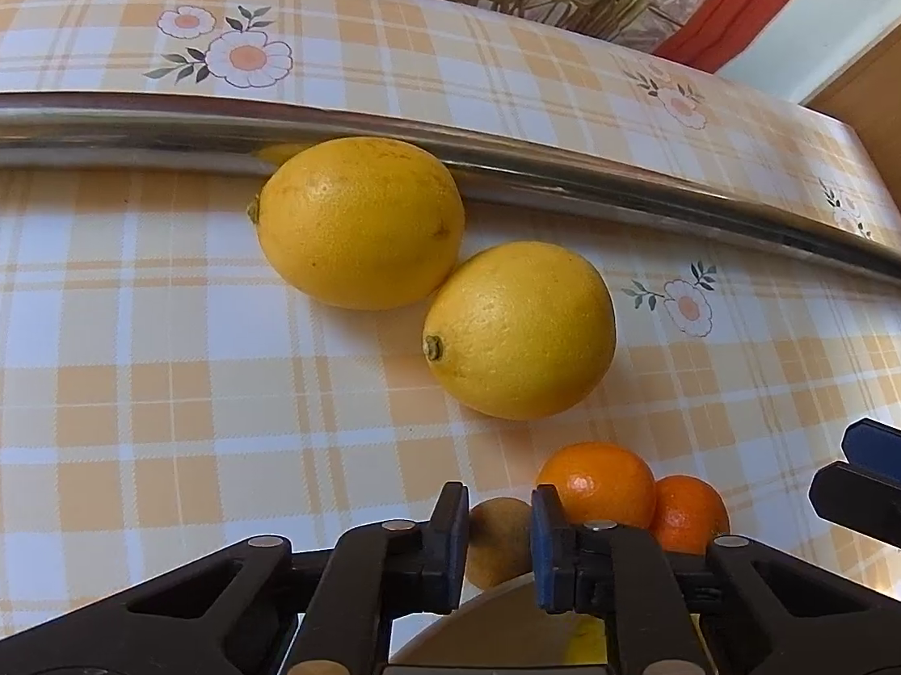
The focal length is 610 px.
[INFO] width across the green-yellow fruit located at (517, 338): 5.8 centimeters
[INFO] distance from the green-yellow fruit located at (517, 338) to the small orange located at (603, 480): 5.3 centimeters
[INFO] the small orange located at (603, 480) camera distance: 18.1 centimeters
